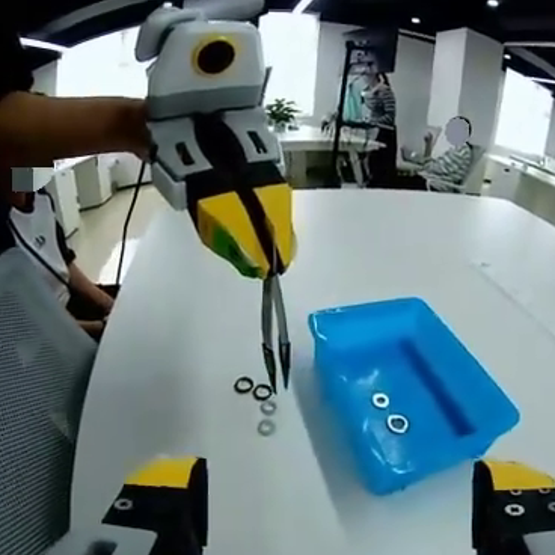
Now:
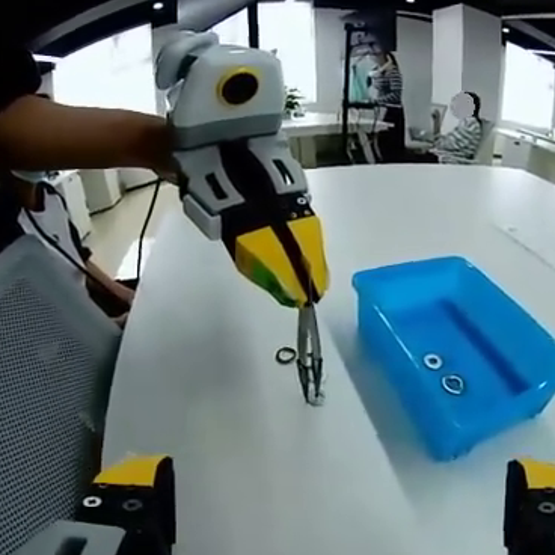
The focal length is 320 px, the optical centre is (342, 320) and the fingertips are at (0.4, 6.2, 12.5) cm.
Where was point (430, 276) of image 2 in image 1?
[388, 317]
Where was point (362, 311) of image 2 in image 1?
[319, 349]
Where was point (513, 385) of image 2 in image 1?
[458, 427]
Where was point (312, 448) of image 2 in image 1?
[260, 475]
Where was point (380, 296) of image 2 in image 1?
[337, 336]
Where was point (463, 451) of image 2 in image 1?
[399, 489]
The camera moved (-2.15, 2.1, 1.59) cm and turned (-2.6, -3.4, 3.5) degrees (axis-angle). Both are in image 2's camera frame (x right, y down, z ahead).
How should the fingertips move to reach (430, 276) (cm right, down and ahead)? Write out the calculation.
Match in image 1: (388, 317)
Lens distortion: too large to triangulate
Depth by eye ≈ 30.2 cm
Right of the camera ≈ 8.6 cm
Down from the camera ≈ -4.3 cm
Offset = (right, down, depth) - fingertips = (8.6, -4.3, 30.2) - (0.4, 6.2, 12.5) = (8.2, -10.5, 17.7) cm
Between the fingers? no
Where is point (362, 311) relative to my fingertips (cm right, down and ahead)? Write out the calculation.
Match in image 1: (319, 349)
Lens distortion: small
With the camera's turn undone = (319, 349) rotated by (2.6, 3.4, -3.5) degrees = (339, 335)
Parallax in y = 335 - 311 = 24 px
Pixels from centre = 335 - 320 = 15 px
Depth = (focal length · move down - pixels from centre · move ahead) / parallax = (320 · 2.1 - 15 · 1.59) / 24 = (672 - 23.85) / 24 = 648.15 / 24 = 27.0 cm
Right of the camera = (x - centre x) · depth / focal length = (362 - 342) · 27.0 / 320 = 1.7 cm
Down from the camera = (y - centre y) · depth / focal length = (311 - 320) · 27.0 / 320 = -0.8 cm
Offset = (right, down, depth) - fingertips = (1.7, -0.8, 27.0) - (0.4, 6.2, 12.5) = (1.3, -7.0, 14.5) cm
Between the fingers? no
